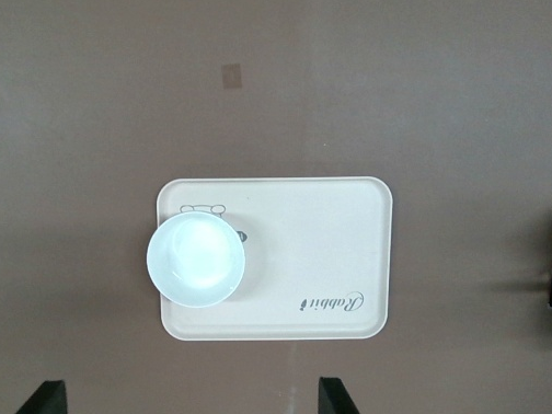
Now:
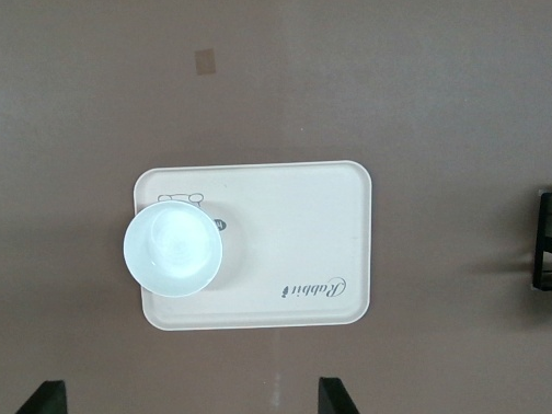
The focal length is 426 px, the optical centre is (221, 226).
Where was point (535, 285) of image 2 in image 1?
[551, 304]
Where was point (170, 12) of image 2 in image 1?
[199, 27]
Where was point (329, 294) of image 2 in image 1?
[346, 308]
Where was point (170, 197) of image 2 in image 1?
[192, 208]
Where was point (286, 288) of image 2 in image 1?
[304, 301]
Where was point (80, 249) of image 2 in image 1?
[101, 257]
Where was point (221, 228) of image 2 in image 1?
[243, 240]
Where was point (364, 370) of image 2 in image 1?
[379, 385]
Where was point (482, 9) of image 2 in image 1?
[504, 32]
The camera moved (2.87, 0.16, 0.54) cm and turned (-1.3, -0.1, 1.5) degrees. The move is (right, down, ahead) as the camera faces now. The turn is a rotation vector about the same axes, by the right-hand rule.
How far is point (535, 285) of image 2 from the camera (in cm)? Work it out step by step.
Same point in image 1: (551, 304)
Lens distortion: small
Corrected for the turn = (551, 304) rotated by (1.3, 0.1, -1.5) degrees = (553, 286)
Shift in x = 553 - 535 = 18 px
Pixels from centre = 553 - 221 = 332 px
Depth = (focal length * move right - pixels from centre * move ahead) / shift = (426 * 2.87 - 332 * 0.54) / 18 = (1222.62 - 179.28) / 18 = 1043.34 / 18 = 58.0 cm
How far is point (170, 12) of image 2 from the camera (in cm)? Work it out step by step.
Same point in image 1: (199, 27)
Lens distortion: small
Corrected for the turn = (199, 27) rotated by (1.3, 0.1, -1.5) degrees = (194, 16)
Shift in x = 194 - 170 = 24 px
Pixels from centre = 194 - 221 = -27 px
Depth = (focal length * move right - pixels from centre * move ahead) / shift = (426 * 2.87 - (-27) * 0.54) / 24 = (1222.62 - (-14.58)) / 24 = 1237.2 / 24 = 51.6 cm
